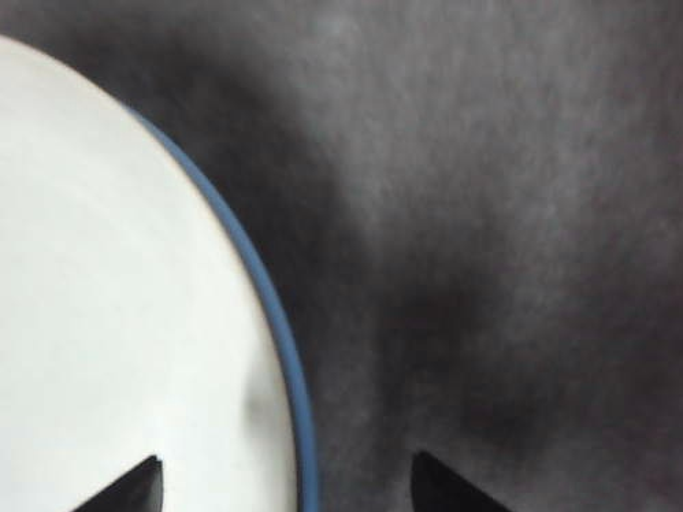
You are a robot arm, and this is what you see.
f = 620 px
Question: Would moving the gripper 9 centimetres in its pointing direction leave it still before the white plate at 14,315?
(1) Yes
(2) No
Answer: 2

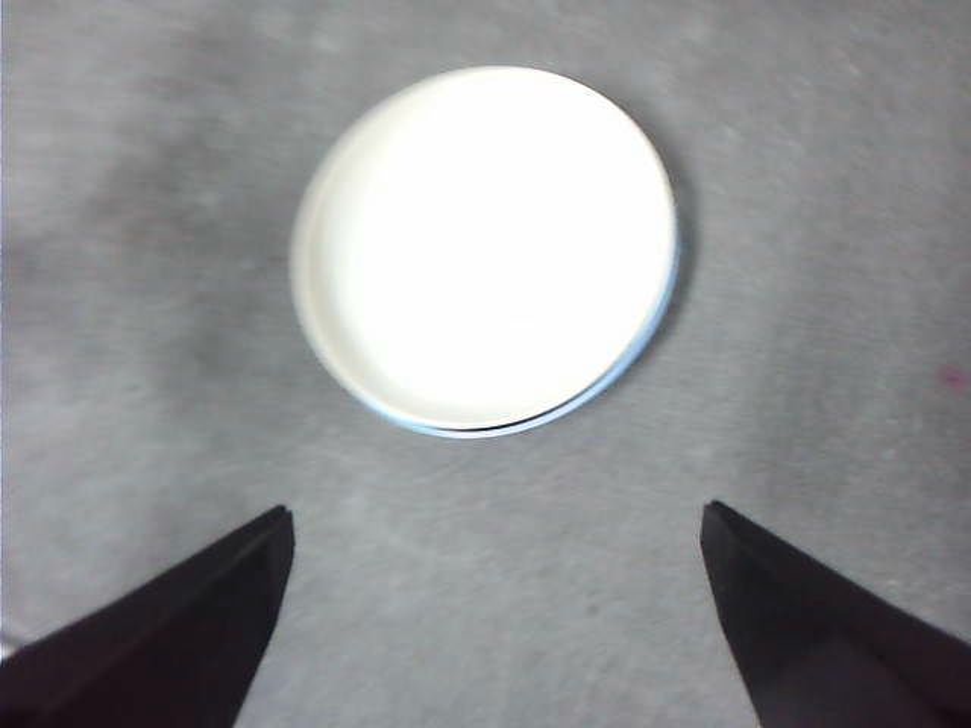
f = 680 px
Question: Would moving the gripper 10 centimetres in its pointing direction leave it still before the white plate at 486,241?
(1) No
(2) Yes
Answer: 2

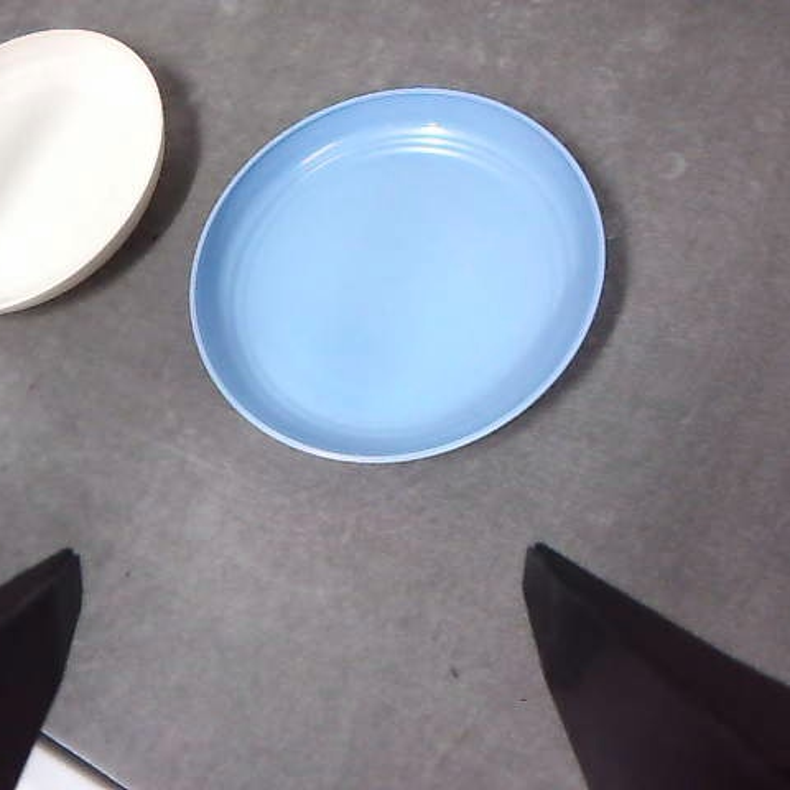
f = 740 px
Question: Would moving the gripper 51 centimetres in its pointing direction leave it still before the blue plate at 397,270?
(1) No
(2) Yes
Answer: 1

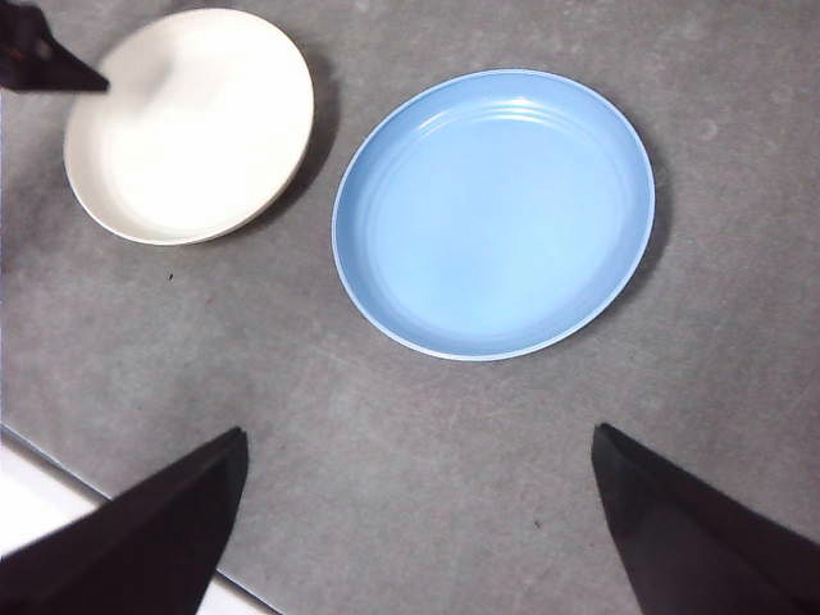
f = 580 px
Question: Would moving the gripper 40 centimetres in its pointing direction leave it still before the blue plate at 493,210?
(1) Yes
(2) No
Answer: 2

